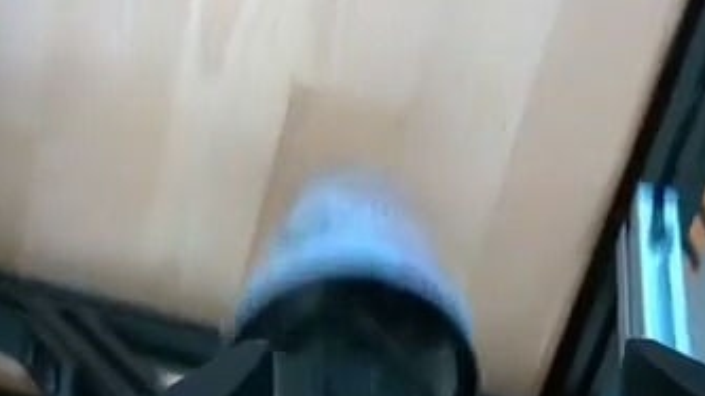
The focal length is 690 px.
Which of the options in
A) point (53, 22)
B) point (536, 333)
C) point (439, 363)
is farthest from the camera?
point (536, 333)

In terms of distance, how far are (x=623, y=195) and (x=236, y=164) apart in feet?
0.536

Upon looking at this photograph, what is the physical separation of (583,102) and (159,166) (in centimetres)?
17.6

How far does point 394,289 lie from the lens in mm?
137

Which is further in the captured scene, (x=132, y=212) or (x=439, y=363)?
(x=132, y=212)

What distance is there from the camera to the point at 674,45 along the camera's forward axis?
0.280 m

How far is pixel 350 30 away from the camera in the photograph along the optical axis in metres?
0.277

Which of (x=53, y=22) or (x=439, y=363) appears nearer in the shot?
(x=439, y=363)

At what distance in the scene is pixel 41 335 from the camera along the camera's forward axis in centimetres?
24.7

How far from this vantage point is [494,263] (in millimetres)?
296

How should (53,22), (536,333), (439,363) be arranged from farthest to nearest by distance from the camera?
1. (536,333)
2. (53,22)
3. (439,363)

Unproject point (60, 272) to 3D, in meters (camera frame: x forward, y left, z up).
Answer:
(0.294, 0.124, -0.032)

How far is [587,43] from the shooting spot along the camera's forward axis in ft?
0.915

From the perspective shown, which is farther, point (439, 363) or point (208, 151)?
point (208, 151)

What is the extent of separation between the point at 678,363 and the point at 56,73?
0.258m

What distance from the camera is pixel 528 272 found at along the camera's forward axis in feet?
0.974

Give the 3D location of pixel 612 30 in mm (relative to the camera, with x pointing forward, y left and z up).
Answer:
(278, -105, 67)

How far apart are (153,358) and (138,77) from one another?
11.6cm

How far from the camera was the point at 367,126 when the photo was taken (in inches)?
11.17

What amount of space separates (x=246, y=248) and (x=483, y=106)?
0.115 metres

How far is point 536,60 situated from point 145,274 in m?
0.186

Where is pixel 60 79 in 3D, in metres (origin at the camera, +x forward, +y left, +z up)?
(0.279, 0.116, 0.046)

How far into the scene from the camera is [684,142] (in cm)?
28.2
